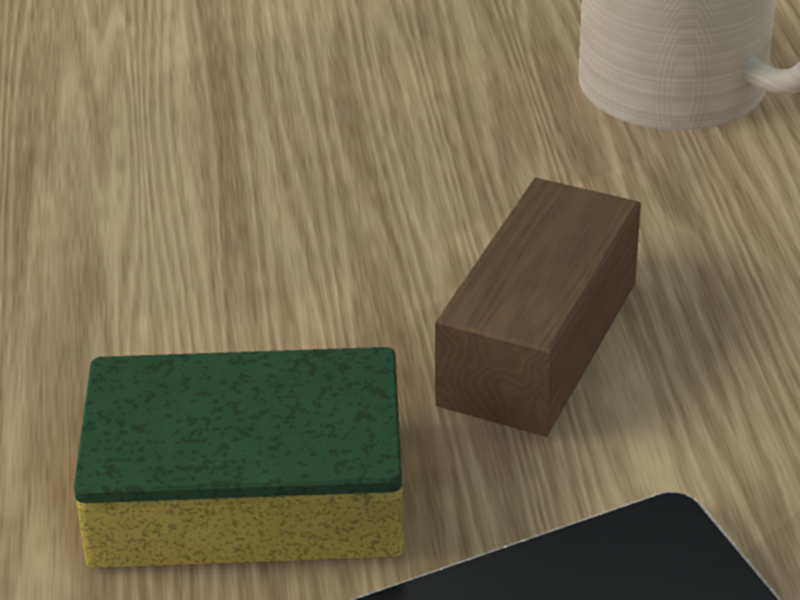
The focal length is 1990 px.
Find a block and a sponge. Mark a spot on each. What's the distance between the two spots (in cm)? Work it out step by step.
Block: at (536, 306), depth ≈ 65.7 cm
Sponge: at (240, 457), depth ≈ 60.7 cm
Offset across the image ≈ 10.4 cm
Depth offset = 65.7 − 60.7 = 5.0 cm
Straight-line distance = √(offset across the image² + depth offset²) = √(10.4² + 5.0²) = 11.5 cm
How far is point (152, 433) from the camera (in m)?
0.616
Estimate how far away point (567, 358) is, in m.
0.661
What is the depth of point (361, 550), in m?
0.615
